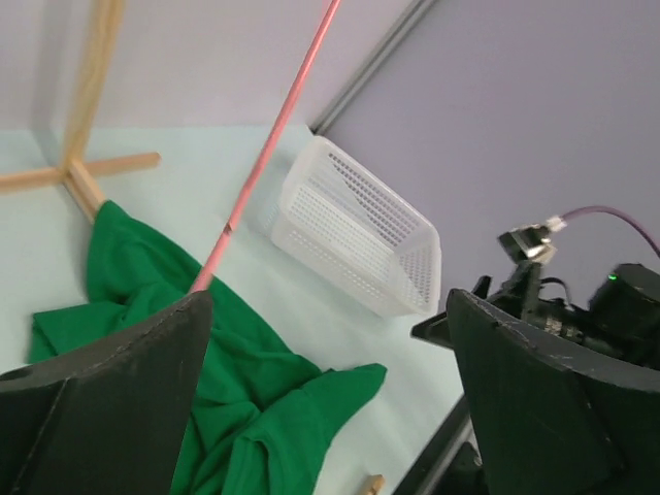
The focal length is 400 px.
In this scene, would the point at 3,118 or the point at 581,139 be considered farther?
the point at 581,139

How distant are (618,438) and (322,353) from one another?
0.610 metres

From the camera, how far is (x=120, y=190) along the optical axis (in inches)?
23.04

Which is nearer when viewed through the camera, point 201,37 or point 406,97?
point 201,37

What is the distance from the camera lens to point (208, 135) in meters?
0.754

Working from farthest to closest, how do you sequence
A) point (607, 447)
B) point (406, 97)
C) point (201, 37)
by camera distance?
point (406, 97) > point (201, 37) > point (607, 447)

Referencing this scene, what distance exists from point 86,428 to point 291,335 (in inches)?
22.44

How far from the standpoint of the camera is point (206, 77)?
0.659 m

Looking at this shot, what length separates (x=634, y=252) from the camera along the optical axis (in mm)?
706

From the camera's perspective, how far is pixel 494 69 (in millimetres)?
756

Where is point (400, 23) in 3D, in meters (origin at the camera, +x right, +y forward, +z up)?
(0.137, 0.820, 0.467)

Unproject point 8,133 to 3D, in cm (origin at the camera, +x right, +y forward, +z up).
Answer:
(-43.0, 52.8, 15.5)

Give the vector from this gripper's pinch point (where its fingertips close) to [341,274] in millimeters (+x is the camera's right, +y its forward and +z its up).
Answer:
(16, 544, -24)

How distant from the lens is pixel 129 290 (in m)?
0.476

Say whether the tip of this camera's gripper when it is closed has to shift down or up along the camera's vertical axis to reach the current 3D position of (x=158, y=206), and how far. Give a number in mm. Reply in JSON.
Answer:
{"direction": "up", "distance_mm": 85}

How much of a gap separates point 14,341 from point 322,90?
727 millimetres

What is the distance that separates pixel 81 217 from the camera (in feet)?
1.730

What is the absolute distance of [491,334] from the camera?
0.108 meters

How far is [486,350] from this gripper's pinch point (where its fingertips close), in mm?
59

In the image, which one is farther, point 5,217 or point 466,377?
point 5,217

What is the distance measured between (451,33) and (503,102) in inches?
6.81

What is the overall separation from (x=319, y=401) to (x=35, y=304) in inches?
14.18

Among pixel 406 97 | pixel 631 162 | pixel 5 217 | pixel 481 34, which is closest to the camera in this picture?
pixel 5 217

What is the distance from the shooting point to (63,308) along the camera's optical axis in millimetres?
442

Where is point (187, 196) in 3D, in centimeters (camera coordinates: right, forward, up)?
(-23.8, 65.2, 8.8)

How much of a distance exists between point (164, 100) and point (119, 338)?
0.651 meters

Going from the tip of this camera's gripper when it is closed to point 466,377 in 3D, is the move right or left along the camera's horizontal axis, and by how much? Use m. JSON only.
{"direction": "right", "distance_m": 0.044}
